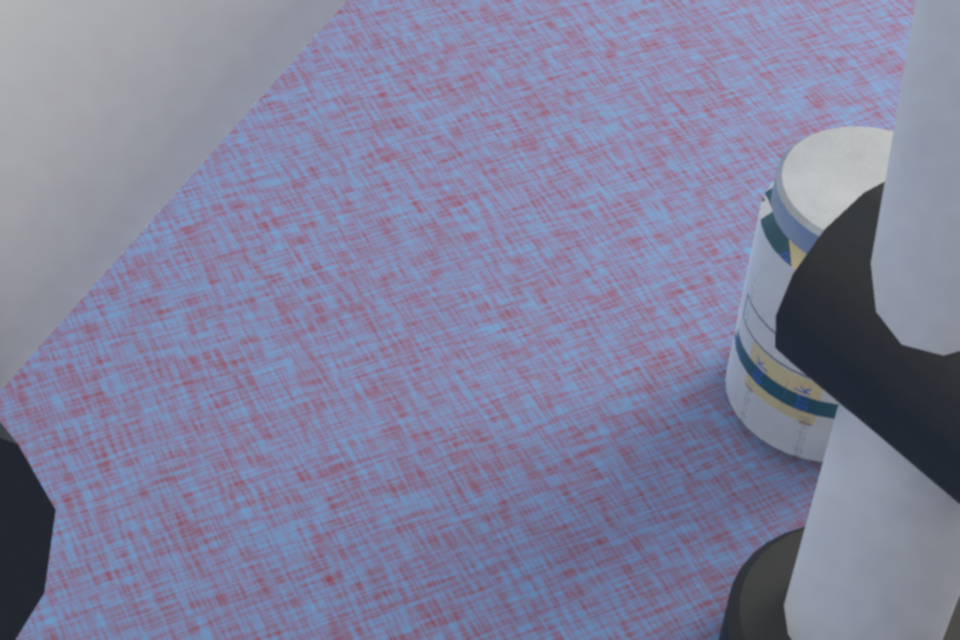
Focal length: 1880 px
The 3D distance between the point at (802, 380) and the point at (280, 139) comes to 0.293 meters.
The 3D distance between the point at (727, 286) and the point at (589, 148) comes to 0.108 meters.
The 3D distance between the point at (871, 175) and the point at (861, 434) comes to 0.162 meters.
